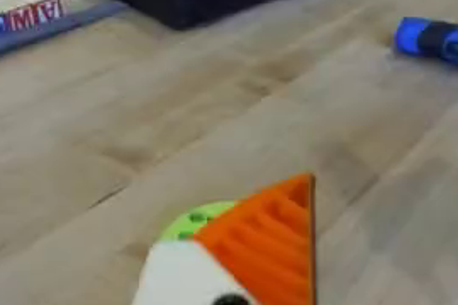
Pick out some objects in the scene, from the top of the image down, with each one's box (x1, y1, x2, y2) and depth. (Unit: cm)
- wooden letter block: [5, 5, 37, 32], 58.4 cm
- yellow-green round object: [159, 202, 236, 241], 38.1 cm

